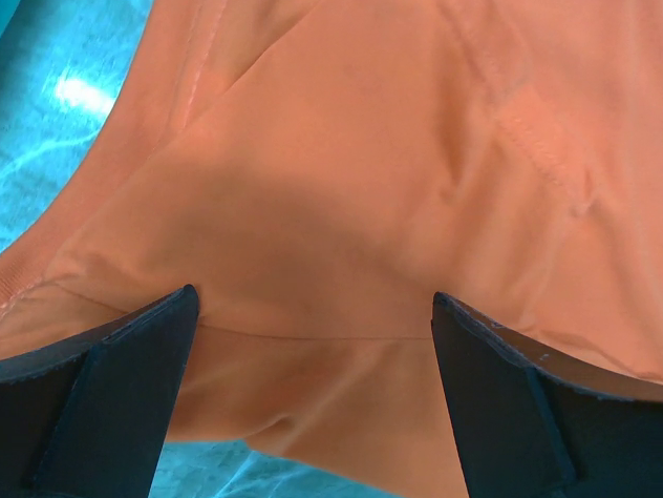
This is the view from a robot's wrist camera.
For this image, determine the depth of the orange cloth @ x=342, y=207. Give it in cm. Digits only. 17.2
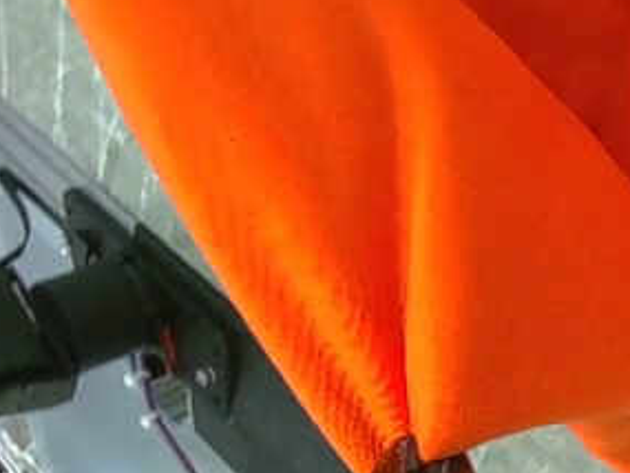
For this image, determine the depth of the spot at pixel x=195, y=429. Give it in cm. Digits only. 60.5
